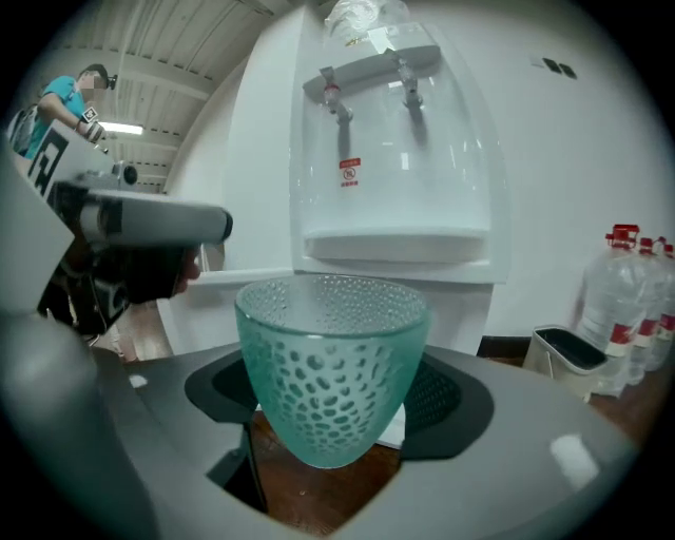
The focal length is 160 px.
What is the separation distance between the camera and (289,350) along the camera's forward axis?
4.0cm

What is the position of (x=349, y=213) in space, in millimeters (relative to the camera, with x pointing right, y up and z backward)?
(20, 78, -235)

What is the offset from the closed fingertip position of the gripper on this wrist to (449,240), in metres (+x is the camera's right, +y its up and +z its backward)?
(0.118, 0.076, -0.029)

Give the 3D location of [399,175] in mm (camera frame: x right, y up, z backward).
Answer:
(86, 121, -192)

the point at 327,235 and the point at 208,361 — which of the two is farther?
the point at 327,235

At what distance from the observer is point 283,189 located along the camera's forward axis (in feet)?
1.677

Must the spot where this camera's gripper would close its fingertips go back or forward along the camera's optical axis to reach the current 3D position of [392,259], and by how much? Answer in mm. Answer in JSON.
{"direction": "forward", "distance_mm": 73}

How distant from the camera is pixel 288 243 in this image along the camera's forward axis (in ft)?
1.724

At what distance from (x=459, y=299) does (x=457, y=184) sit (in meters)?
0.156

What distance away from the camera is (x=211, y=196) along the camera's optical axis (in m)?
1.374

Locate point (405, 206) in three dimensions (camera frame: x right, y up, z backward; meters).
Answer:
(0.092, 0.078, -0.195)

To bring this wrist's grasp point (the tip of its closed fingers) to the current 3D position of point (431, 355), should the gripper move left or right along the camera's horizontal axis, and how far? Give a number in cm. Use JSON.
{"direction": "right", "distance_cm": 5.2}

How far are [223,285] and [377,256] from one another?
0.261m

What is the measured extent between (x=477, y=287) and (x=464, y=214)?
0.103 m

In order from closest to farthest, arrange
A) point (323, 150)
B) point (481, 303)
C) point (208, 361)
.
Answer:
point (208, 361), point (481, 303), point (323, 150)

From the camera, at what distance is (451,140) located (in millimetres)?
146

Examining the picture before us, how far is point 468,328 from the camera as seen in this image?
0.187m

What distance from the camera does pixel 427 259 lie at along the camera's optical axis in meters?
0.160

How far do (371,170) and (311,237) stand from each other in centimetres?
13.1

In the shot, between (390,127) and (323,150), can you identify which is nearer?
(390,127)

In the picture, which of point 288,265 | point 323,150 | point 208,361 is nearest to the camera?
point 208,361

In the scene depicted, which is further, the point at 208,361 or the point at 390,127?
the point at 390,127

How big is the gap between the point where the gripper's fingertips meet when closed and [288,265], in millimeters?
466

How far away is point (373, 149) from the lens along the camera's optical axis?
201mm

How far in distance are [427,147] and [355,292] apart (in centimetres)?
21.6

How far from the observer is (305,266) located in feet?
0.820

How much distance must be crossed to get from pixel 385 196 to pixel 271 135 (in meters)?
0.619
